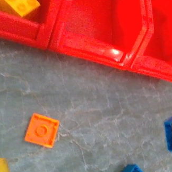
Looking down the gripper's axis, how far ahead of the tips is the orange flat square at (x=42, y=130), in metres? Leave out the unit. 0.130
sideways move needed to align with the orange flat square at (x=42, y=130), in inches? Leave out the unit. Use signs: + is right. -3.1
